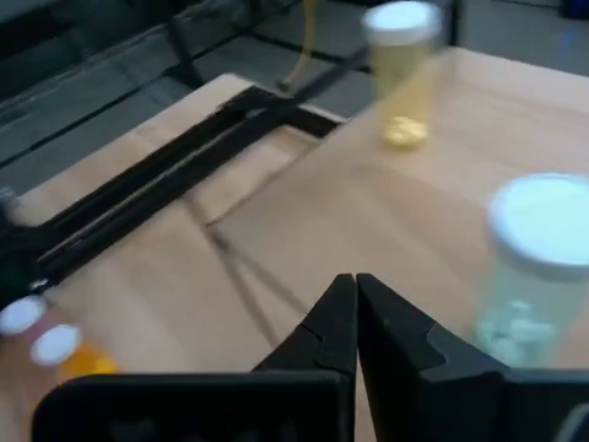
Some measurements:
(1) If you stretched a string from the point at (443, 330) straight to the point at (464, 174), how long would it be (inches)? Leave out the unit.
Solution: 4.9
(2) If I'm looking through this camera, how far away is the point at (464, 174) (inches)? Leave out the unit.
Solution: 6.9
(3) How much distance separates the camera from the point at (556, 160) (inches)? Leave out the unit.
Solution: 6.7
